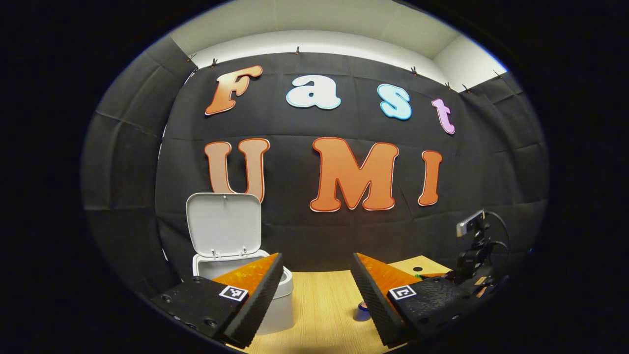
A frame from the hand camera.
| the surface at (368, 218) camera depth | 0.638 m |
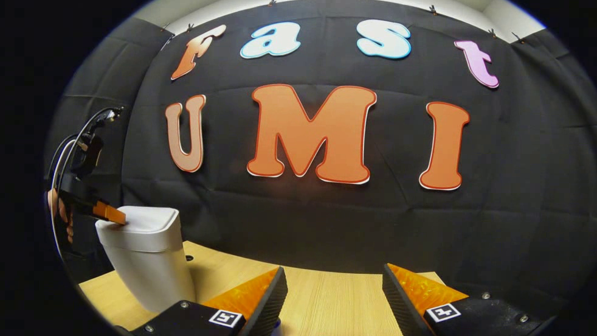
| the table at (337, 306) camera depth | 0.383 m |
